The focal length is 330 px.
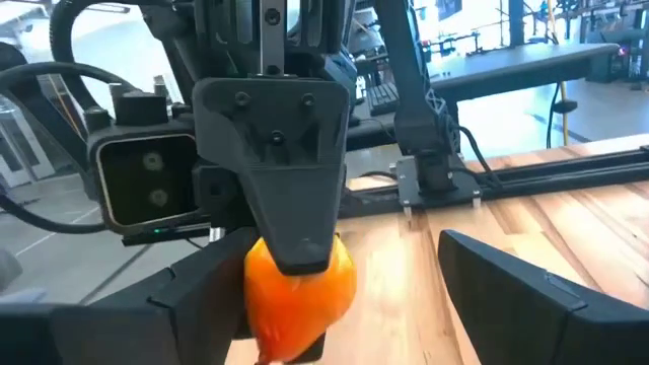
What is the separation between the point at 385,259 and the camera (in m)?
0.449

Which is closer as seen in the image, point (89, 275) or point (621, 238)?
point (621, 238)

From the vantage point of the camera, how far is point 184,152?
150 millimetres

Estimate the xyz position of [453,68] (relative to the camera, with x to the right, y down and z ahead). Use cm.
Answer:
(39.5, -34.6, 98.0)

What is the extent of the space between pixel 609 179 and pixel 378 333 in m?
0.429

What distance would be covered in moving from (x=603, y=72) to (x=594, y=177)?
462.0 cm

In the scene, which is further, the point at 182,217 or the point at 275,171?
the point at 182,217

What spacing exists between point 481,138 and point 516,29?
2.046m

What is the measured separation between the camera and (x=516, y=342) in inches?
2.78

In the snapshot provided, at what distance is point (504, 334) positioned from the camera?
2.94 inches

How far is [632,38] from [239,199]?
5005 millimetres

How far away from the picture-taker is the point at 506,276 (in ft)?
0.241

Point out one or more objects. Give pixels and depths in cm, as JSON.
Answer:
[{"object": "small orange fruit", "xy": [299, 284], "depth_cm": 8.3}]

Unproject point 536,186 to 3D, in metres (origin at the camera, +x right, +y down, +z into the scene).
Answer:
(0.335, 0.003, 0.508)

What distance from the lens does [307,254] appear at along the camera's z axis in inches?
3.25

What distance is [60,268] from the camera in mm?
2619

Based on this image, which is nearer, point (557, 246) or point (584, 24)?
point (557, 246)

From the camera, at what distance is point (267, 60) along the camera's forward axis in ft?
0.420
